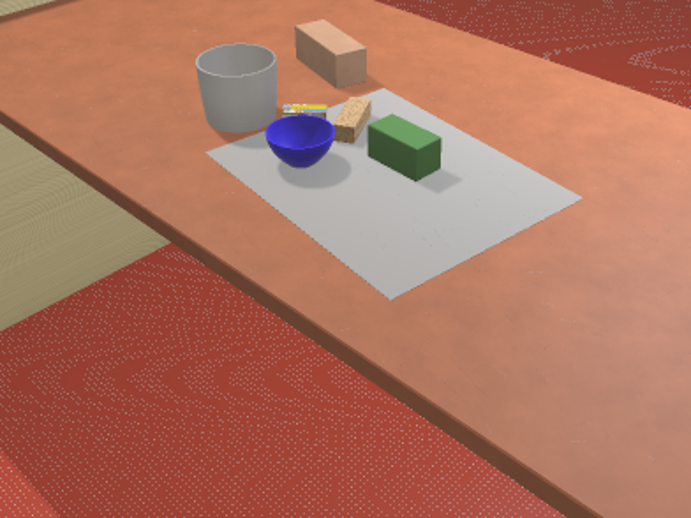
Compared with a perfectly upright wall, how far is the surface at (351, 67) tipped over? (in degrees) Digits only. 0
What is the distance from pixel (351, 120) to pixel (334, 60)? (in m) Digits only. 0.17
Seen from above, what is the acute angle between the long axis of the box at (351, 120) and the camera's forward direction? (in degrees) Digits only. 17
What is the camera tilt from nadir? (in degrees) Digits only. 52
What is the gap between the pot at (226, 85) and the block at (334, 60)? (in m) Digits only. 0.11
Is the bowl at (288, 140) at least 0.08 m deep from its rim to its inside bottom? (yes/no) No
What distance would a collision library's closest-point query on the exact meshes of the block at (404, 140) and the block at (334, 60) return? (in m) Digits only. 0.20
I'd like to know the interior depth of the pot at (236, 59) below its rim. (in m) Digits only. 0.09
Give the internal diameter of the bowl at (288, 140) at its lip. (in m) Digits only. 0.09
